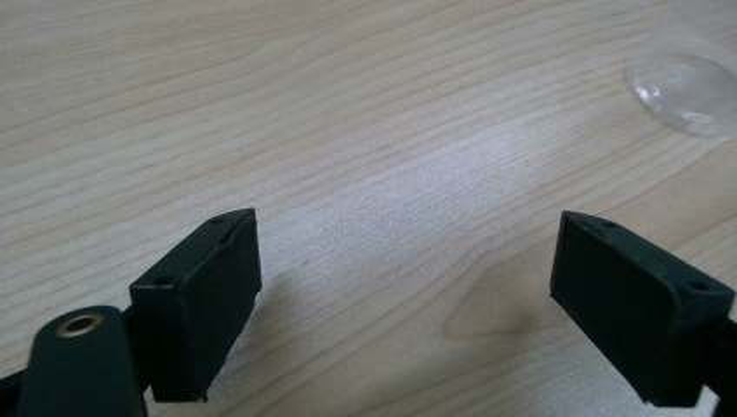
Q: Am I right that the point at (x=115, y=23) is closer to the camera than the point at (x=539, y=360), or not?
A: No.
Q: please estimate depth for the point at (x=461, y=106)
Answer in inches. Roughly is fine.
A: Around 6 in.
Q: Any idea how far the cup at (x=687, y=82) is from the point at (x=522, y=353) (inches)? Roughly is fine.
A: Around 5 in.
Q: Farther one, the cup at (x=687, y=82) or the point at (x=105, y=179)?
A: The cup at (x=687, y=82).
Q: What's the distance from my viewpoint to the point at (x=522, y=353) (inches)? Roughly is fine.
A: Around 4 in.
